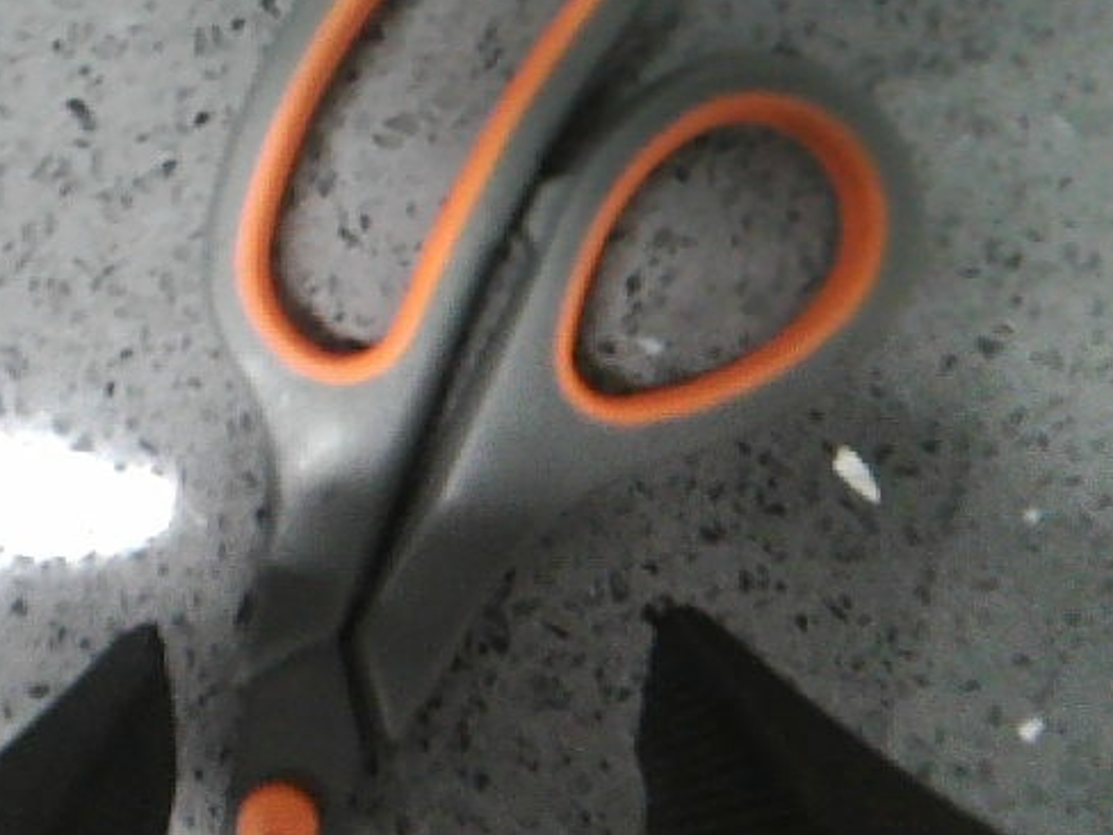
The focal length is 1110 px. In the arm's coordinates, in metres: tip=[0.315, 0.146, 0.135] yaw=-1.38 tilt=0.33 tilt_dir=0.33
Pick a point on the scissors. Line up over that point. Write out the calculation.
Scissors: pixel (402, 505)
Going straight down, the gripper lands at: (426, 657)
Error right in the picture ≈ -0.003 m
Error up in the picture ≈ 0.018 m
Picture right, in the arm's axes = (cos(yaw), sin(yaw)) = (cos(-1.38), sin(-1.38)) = (0.190, -0.982)
Picture up, in the arm's axes = (-sin(yaw), cos(yaw)) = (0.982, 0.190)
Move = error right × picture right + error up × picture up = -0.003 × (0.190, -0.982) + 0.018 × (0.982, 0.190) = (0.017, 0.006) m
Goal = tip + move = (0.315, 0.146) + (0.017, 0.006) = (0.332, 0.152) m
Length of the move = √(0.017² + 0.006²) = 0.018 m
Lined up already (within 0.02 m)? 0.018 < 0.02, so yes
